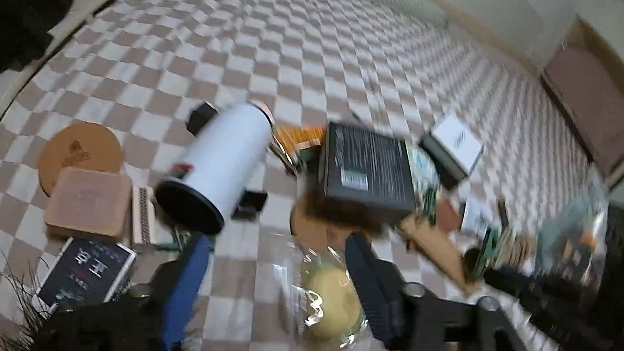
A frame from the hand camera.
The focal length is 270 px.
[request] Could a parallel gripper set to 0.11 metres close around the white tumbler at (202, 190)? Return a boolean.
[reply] true
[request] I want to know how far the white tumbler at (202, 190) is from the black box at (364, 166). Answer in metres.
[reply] about 0.164 metres
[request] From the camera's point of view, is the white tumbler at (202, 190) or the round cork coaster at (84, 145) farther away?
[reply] the round cork coaster
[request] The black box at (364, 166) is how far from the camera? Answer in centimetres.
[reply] about 26.9 centimetres
